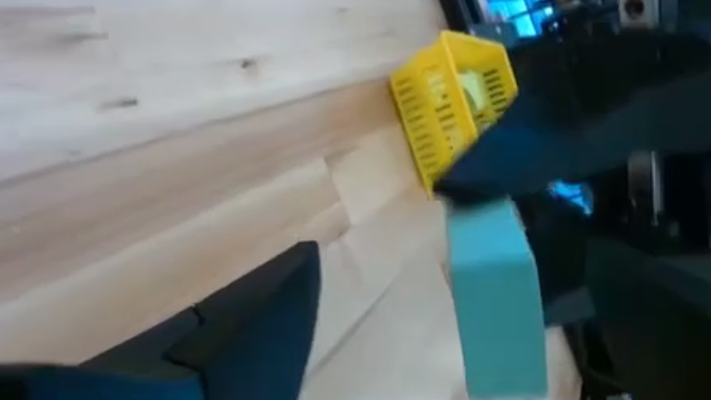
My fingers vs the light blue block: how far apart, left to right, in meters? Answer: right 0.007
